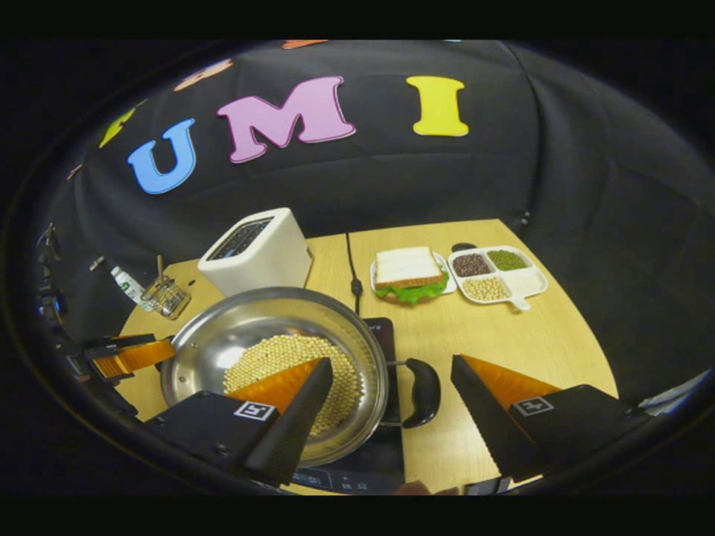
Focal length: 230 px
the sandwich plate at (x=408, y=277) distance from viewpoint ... 305 mm
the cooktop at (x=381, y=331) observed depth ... 248 mm
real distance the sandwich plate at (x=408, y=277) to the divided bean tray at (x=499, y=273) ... 157 mm
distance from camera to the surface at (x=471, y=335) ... 243 mm
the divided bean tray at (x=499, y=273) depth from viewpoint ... 311 mm
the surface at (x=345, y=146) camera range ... 474 mm
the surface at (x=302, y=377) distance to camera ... 115 mm
